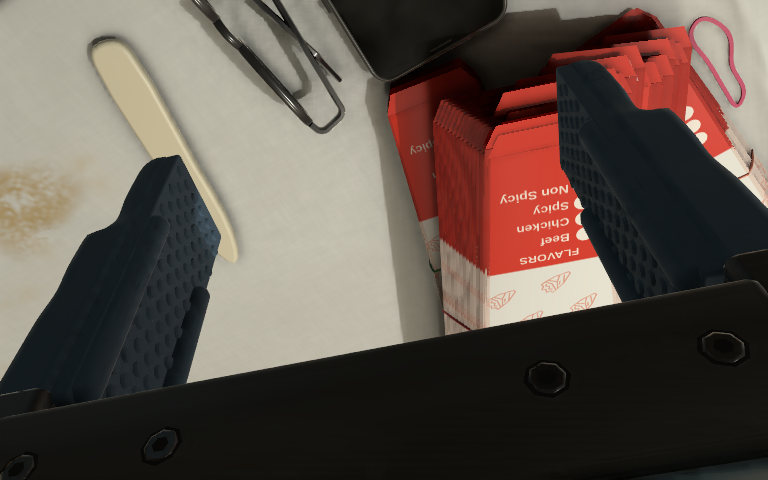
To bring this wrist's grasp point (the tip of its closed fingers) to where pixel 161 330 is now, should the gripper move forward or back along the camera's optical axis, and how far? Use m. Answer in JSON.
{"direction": "back", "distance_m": 0.032}

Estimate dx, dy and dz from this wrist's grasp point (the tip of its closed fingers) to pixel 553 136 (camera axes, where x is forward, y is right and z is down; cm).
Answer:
(11.5, 8.0, -2.6)

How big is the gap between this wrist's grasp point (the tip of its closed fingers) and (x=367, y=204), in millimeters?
221

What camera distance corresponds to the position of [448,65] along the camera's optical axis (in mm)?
311

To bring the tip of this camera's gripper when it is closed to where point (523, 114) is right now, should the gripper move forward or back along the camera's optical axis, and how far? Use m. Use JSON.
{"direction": "forward", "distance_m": 0.115}

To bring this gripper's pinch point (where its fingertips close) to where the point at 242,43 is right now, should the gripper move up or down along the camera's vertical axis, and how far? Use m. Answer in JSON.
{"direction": "up", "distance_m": 0.072}

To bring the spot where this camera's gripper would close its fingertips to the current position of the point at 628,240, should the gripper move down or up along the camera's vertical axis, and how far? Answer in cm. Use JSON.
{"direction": "down", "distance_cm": 2.1}

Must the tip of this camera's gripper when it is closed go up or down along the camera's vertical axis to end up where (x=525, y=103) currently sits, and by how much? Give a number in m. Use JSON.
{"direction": "up", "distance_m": 0.042}

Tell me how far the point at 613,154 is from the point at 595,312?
50 millimetres

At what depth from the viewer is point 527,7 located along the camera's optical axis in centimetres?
30.0

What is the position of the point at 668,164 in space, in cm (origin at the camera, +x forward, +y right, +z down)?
(9.9, 4.8, -1.3)

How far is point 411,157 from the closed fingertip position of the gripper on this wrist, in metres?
0.18

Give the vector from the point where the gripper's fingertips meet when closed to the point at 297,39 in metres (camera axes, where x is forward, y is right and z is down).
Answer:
(0.128, -0.039, -0.075)

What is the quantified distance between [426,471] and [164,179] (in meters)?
0.11

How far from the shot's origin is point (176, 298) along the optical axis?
0.13 m

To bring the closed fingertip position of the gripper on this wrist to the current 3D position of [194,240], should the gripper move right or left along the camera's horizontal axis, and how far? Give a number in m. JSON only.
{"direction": "left", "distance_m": 0.045}

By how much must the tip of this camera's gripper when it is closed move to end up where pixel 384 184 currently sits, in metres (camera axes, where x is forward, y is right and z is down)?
(0.212, 0.003, -0.013)

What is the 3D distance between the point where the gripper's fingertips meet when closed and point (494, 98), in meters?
0.15

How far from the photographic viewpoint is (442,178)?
0.31m

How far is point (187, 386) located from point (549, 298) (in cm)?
28.5
